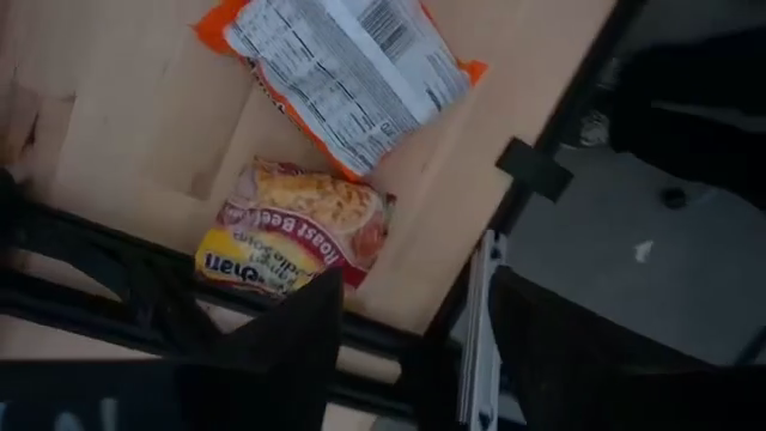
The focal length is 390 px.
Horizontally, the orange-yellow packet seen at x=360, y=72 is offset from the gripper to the left.
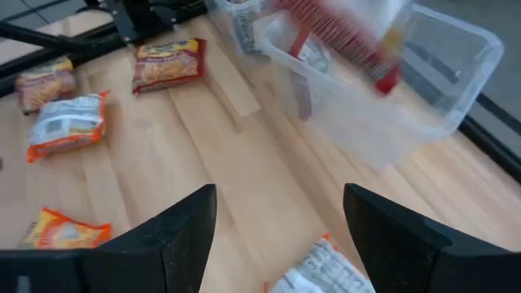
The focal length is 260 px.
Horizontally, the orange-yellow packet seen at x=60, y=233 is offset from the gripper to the left.
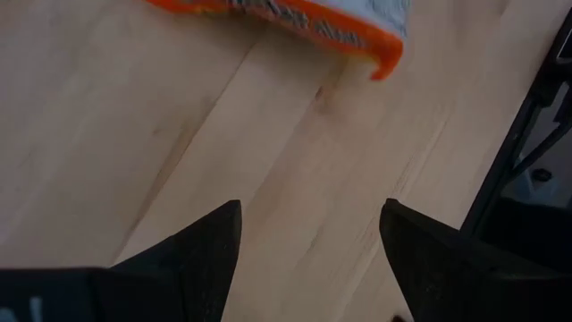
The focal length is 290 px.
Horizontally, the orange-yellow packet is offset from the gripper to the right.
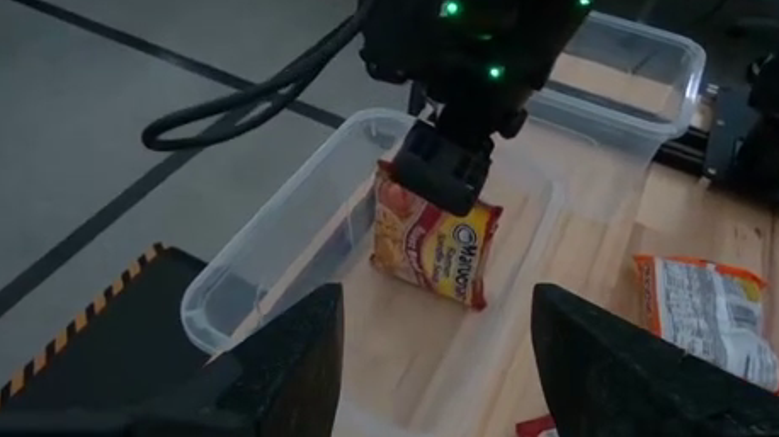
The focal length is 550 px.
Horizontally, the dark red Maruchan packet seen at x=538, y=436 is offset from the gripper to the right.
